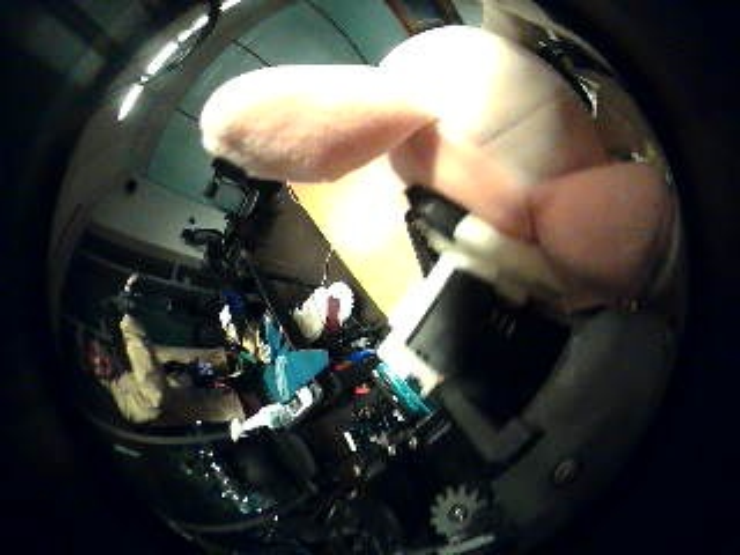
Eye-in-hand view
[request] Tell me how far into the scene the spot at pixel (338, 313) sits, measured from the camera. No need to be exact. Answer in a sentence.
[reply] Seen from the camera, the spot at pixel (338, 313) lies at a depth of 48 inches.
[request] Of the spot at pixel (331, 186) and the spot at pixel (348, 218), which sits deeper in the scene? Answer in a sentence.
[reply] Comparing the spot at pixel (348, 218) and the spot at pixel (331, 186), the more distant object is the spot at pixel (331, 186).
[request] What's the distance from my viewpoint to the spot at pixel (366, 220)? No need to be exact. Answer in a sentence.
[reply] In camera coordinates, the spot at pixel (366, 220) has a depth of 27 inches.
